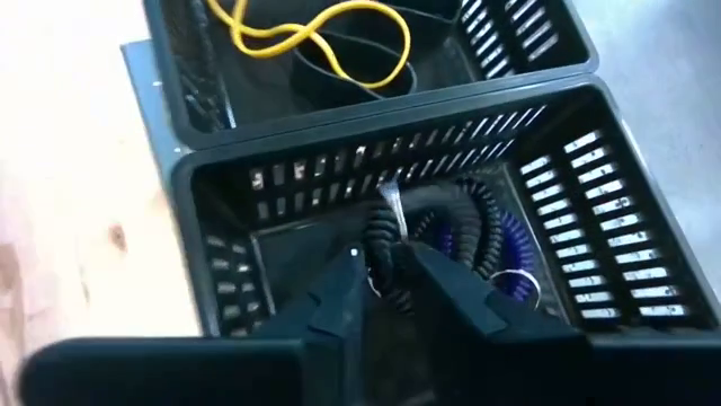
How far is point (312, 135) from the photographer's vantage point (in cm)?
18.3

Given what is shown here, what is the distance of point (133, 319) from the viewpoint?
0.813 feet

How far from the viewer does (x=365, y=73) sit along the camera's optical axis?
1.071 feet

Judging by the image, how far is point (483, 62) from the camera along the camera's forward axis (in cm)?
34.4

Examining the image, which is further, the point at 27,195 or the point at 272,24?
the point at 272,24

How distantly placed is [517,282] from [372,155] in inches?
6.42

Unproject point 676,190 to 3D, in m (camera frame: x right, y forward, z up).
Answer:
(1.282, 1.482, 0.051)

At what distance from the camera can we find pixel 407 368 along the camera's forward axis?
28.4 cm

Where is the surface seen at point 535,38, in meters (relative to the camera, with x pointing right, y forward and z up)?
(0.139, 0.290, 0.129)

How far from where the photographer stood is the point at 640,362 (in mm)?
36

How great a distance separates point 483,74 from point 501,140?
0.346 feet

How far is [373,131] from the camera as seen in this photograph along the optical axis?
0.634ft

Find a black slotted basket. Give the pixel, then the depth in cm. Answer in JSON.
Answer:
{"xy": [563, 214], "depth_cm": 29.2}

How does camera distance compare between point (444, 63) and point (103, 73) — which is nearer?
point (103, 73)

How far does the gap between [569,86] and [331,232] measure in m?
0.191

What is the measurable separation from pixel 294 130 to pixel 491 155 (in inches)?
7.06

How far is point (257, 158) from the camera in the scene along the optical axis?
180 mm

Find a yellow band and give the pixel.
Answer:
[316, 40]

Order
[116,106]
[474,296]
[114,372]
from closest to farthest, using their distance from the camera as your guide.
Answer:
1. [114,372]
2. [474,296]
3. [116,106]

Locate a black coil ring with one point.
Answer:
[451,220]
